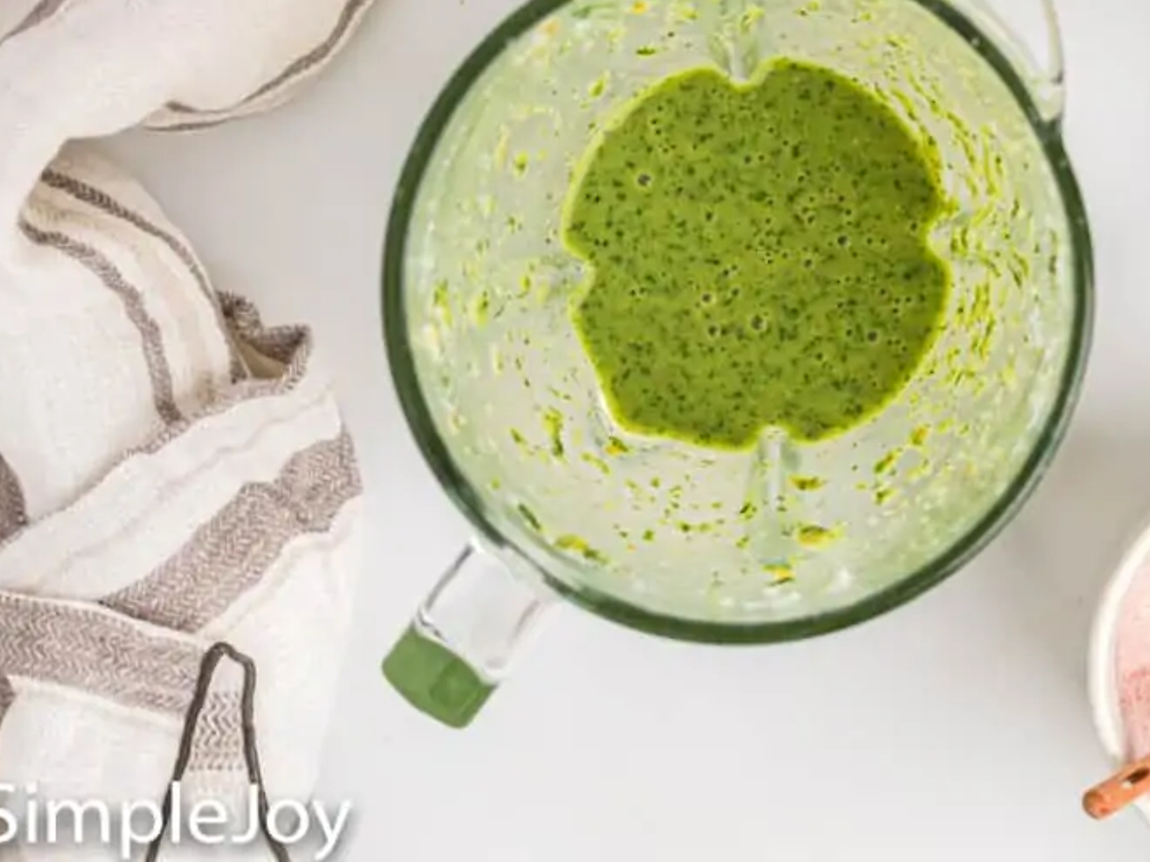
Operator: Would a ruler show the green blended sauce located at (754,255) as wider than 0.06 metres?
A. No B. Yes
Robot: B
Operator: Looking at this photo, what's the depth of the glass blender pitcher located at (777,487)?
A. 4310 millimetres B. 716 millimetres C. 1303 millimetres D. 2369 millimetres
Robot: B
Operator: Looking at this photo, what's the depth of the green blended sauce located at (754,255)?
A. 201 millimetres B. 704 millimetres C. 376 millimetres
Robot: B
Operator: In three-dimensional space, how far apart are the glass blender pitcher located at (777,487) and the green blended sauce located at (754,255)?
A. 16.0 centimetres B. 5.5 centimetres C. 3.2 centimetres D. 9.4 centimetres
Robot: B
